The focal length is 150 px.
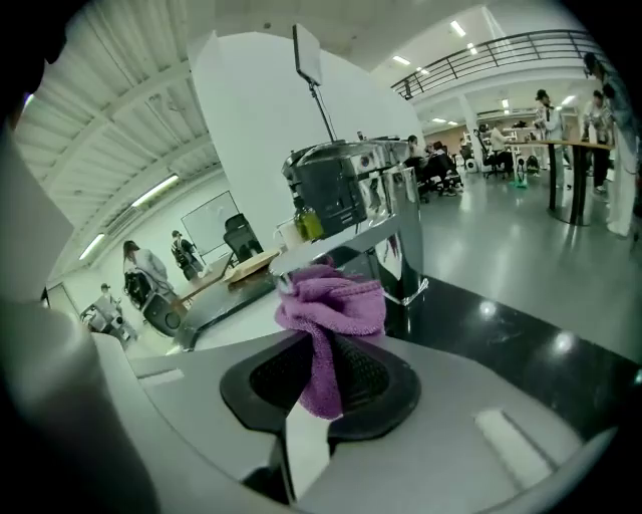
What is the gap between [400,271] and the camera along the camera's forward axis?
14.3 cm

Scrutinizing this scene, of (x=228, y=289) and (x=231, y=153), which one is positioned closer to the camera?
(x=228, y=289)

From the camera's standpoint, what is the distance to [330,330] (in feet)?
0.316

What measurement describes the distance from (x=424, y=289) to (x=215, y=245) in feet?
10.708

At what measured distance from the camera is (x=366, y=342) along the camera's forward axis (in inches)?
3.16

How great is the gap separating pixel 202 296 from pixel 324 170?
1.102 m

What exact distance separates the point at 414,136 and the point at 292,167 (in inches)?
96.23

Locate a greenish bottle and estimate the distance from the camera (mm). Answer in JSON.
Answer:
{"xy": [309, 224], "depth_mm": 351}

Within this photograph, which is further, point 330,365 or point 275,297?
point 275,297

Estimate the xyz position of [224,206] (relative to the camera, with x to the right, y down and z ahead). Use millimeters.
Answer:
(-1890, -880, 2552)

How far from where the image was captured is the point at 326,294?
10.5 centimetres

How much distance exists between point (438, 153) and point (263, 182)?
10.517 ft

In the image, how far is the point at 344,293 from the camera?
4.07 inches

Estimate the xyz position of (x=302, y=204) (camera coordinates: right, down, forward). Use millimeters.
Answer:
(-46, -110, 339)

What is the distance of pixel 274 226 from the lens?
0.887m

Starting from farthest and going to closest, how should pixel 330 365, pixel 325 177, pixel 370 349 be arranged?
pixel 325 177, pixel 330 365, pixel 370 349

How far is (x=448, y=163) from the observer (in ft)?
6.179

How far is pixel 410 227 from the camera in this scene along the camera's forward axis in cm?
13.0
